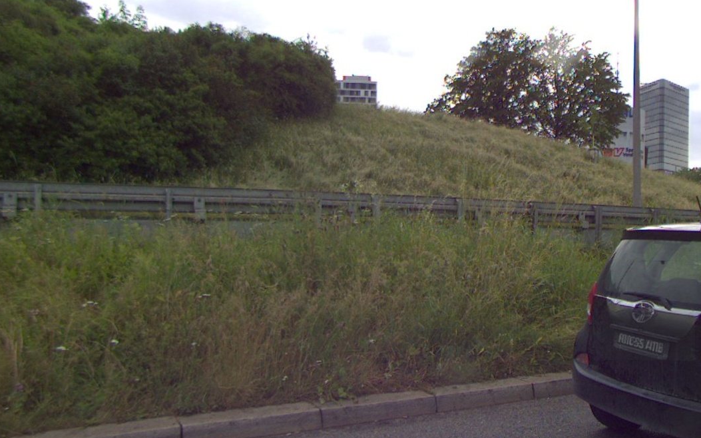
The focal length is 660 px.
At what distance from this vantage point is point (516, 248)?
331 inches

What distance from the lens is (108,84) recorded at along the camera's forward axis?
2331 cm

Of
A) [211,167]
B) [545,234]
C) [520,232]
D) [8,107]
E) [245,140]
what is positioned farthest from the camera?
[245,140]

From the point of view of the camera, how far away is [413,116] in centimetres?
3887

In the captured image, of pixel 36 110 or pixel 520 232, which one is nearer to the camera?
pixel 520 232

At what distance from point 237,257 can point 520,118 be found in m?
51.2

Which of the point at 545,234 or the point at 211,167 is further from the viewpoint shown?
the point at 211,167

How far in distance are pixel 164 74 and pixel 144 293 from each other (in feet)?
66.8

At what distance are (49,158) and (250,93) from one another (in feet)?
35.2

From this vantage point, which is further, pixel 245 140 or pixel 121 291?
pixel 245 140

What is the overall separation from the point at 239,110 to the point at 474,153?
39.2ft

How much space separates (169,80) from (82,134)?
171 inches

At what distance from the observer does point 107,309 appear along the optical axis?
5.64 metres

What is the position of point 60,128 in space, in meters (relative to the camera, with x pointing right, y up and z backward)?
(-9.18, 2.79, -21.90)

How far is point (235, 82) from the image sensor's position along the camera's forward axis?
26.1 metres

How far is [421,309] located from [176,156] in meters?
19.2

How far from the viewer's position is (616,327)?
4174mm

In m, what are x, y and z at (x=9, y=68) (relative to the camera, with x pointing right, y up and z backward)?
(-10.57, 4.50, -21.60)

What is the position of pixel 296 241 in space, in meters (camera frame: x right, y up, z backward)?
(-0.55, -0.24, -6.94)

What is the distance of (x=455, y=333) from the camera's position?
6.35m

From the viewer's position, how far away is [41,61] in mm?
22156

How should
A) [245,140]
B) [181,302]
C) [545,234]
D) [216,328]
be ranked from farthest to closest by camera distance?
[245,140]
[545,234]
[181,302]
[216,328]

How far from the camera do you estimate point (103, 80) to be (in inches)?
909
